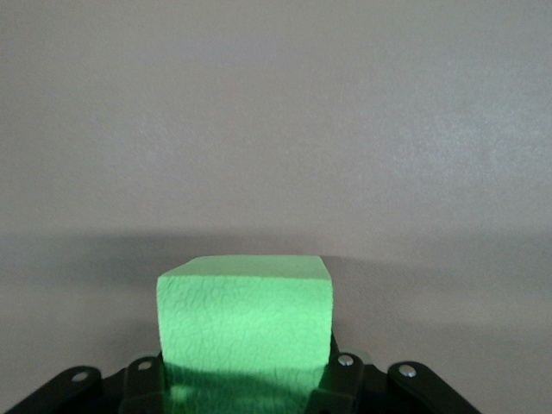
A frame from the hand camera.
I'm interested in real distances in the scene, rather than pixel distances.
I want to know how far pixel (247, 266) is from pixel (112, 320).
11.9 cm
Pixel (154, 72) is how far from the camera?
19.2 cm
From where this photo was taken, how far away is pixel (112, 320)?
20.0 cm
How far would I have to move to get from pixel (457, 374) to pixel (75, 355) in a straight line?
22.3 cm
